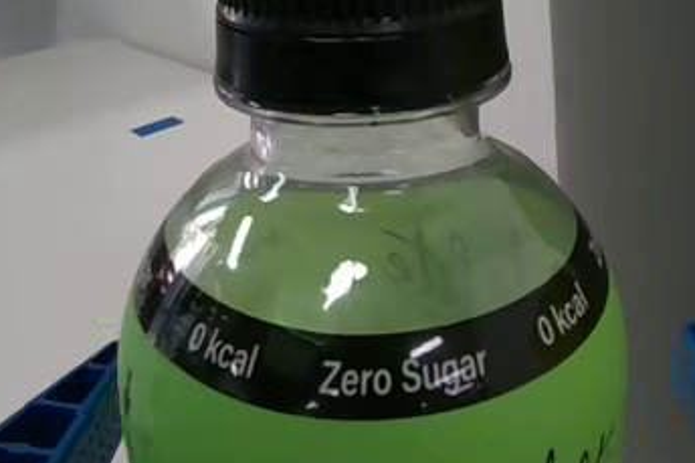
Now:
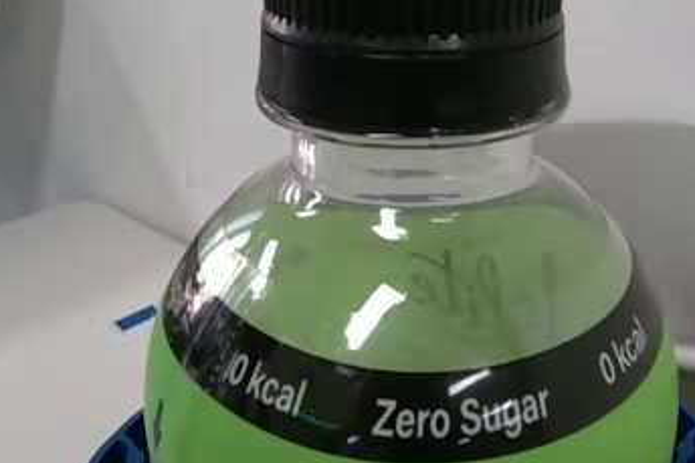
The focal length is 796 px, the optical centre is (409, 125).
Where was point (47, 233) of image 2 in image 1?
[59, 65]
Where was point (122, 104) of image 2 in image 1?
out of view
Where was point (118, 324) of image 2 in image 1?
[135, 132]
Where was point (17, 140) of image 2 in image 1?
out of view
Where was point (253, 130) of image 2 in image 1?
out of view
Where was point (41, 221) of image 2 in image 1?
[53, 56]
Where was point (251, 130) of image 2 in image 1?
out of view
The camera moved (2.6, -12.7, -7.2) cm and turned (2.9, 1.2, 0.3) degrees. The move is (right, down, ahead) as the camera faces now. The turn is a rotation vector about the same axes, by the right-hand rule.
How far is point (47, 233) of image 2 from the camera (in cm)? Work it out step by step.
Match in image 1: (59, 65)
Lens distortion: small
With the camera's turn undone = (59, 65) rotated by (-2.9, -1.2, -0.3) degrees = (40, 107)
Disparity in y = 107 - 233 = -126 px
Pixels from centre = 107 - 125 = -18 px
Depth = (focal length * move down - pixels from centre * move ahead) / disparity = (796 * (-12.7) - (-18) * (-7.2)) / (-126) = (-10109.2 - 129.6) / (-126) = -10238.8 / (-126) = 81.3 cm
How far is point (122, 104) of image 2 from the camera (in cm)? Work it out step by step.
Match in image 1: out of view, so can't triangulate
Depth ≈ 78.8 cm
